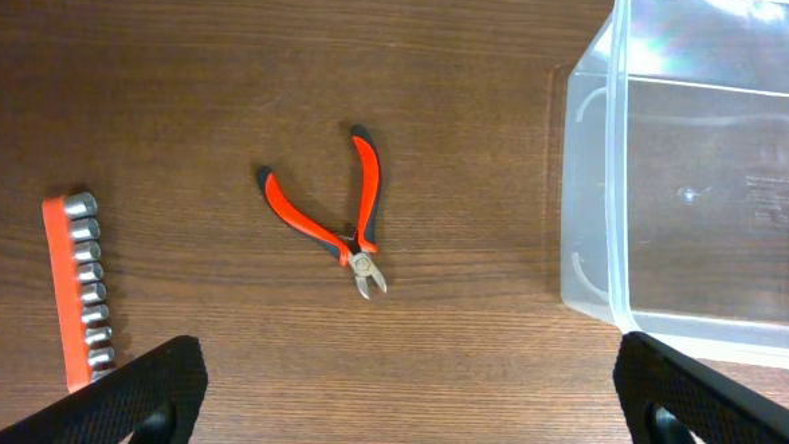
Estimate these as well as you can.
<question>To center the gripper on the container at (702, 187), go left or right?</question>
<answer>right</answer>
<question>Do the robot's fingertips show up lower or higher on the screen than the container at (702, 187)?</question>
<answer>lower</answer>
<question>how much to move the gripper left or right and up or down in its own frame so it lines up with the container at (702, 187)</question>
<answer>right 19.6 cm; down 4.7 cm</answer>
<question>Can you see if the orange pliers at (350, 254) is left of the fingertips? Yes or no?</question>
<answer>yes</answer>
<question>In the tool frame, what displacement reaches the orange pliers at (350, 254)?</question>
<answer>left 3.9 cm; down 7.6 cm; forward 15.9 cm</answer>
